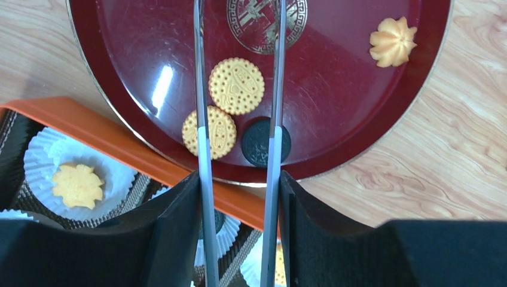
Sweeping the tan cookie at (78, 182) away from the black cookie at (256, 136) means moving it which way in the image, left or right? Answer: left
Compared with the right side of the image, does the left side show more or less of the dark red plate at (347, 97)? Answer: less
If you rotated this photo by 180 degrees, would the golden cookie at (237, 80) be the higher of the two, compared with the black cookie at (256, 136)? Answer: no
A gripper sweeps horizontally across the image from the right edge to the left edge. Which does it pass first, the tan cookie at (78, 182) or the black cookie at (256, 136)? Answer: the black cookie
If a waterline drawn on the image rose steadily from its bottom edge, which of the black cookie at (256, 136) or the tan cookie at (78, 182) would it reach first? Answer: the tan cookie
